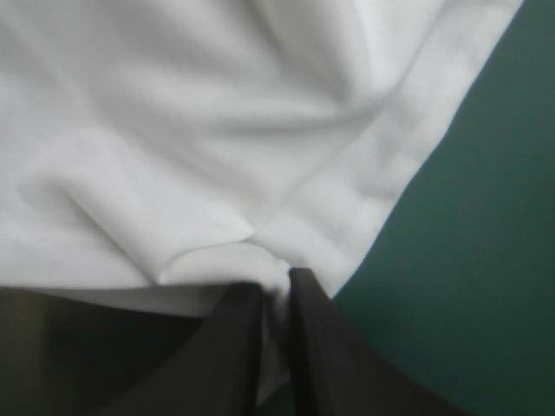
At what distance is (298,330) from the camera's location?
0.094 metres

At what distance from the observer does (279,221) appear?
11.6 centimetres

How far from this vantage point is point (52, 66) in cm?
10.3

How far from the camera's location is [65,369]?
0.109m

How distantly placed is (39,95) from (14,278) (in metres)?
0.044

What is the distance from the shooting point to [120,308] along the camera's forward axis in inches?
4.33

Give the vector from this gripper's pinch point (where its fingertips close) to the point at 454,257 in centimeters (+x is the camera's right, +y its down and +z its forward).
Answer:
(4.9, -1.1, 0.2)

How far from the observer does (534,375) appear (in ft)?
0.414

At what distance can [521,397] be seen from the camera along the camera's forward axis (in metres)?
0.126

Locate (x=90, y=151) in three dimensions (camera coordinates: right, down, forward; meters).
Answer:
(-0.045, -0.009, 0.106)

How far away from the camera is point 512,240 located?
0.124 meters

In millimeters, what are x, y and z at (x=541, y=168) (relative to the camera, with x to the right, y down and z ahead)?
(77, -5, 124)

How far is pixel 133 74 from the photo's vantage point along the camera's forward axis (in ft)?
0.345

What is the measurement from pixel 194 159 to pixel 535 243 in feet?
0.326

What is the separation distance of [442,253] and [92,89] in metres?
0.102

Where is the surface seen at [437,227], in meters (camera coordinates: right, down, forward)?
(0.046, 0.011, 0.121)

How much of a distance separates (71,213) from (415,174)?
0.298 ft

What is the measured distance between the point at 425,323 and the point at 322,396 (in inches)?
2.71

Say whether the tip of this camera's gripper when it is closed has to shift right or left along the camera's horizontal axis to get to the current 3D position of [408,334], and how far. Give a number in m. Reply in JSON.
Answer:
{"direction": "right", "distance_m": 0.036}

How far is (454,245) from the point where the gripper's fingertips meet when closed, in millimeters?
52

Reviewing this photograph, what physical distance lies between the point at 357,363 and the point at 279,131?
0.197ft
